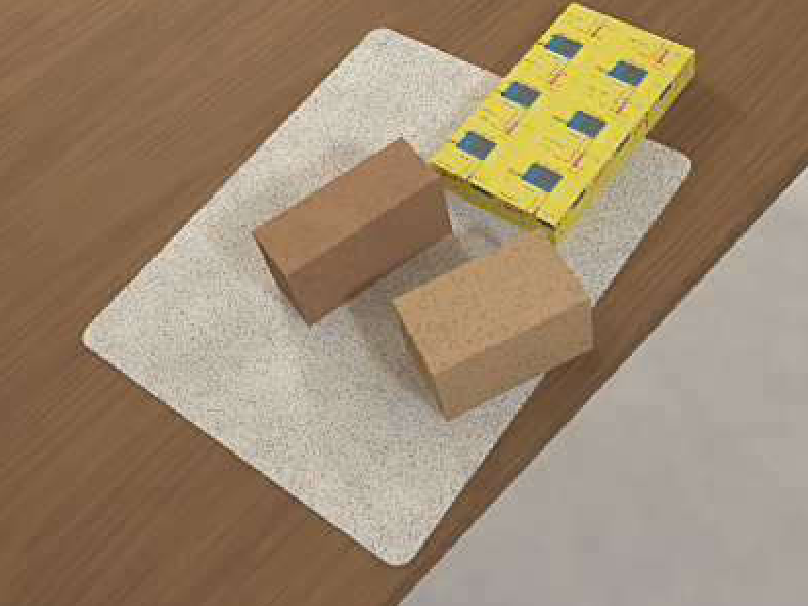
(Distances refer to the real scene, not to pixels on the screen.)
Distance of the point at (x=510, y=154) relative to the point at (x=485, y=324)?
0.194 metres
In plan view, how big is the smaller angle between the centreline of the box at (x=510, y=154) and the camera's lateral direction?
51 degrees
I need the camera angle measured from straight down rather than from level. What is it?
33 degrees
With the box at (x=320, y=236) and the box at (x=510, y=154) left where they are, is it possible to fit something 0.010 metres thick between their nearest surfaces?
yep
